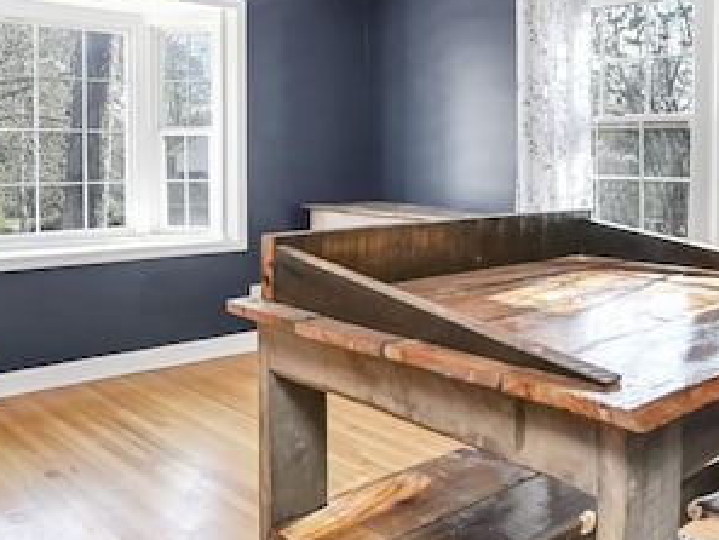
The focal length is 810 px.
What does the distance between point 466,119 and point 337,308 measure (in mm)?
3538

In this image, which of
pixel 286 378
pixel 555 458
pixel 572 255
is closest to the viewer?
pixel 555 458

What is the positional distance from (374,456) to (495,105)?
2276mm

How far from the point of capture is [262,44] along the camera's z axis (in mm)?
4877

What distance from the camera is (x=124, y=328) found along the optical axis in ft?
14.9

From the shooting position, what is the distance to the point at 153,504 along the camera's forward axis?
292cm

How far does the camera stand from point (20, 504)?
2929mm

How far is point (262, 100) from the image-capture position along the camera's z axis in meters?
4.93

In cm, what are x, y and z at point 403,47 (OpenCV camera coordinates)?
(29, -146, 518)

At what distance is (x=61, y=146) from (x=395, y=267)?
129 inches

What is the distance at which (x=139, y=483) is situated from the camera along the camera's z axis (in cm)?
310

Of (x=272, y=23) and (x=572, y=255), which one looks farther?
(x=272, y=23)

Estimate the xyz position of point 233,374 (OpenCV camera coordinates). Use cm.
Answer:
(-68, 55, 451)

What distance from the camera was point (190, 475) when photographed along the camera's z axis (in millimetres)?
3158

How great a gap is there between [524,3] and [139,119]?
2.33 m

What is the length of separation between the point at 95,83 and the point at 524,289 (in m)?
3.57

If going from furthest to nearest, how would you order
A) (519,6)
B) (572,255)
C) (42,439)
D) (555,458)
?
1. (519,6)
2. (42,439)
3. (572,255)
4. (555,458)

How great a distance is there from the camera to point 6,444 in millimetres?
3486

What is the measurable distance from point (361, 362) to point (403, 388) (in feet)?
0.34

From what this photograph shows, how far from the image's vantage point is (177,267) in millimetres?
4700

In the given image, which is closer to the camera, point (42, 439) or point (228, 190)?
point (42, 439)

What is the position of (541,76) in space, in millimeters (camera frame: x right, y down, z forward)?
(976, -1040, 4221)

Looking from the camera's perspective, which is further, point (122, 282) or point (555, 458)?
point (122, 282)
